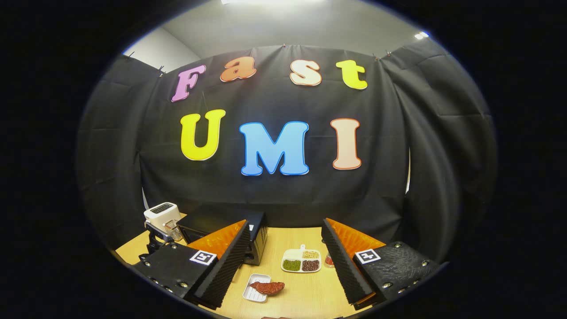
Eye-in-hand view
Q: Compute the depth of point (377,112) in camera coordinates. Reply in plain English.
A: 68.0 centimetres, roughly.
Q: What's the camera's distance to point (268,88)? Reply in plain English.
A: Somewhere near 68.5 centimetres.
Q: Give me the depth of point (336,60). Reply in plain English.
A: Maybe 67.2 centimetres.
Q: Check whether the distance from the camera to point (366,221) is below 200 centimetres. Reply YES or NO.
A: YES
Q: What depth would a depth sensor at the camera report for point (238,203)? Reply in plain English.
A: The depth is 73.1 centimetres.
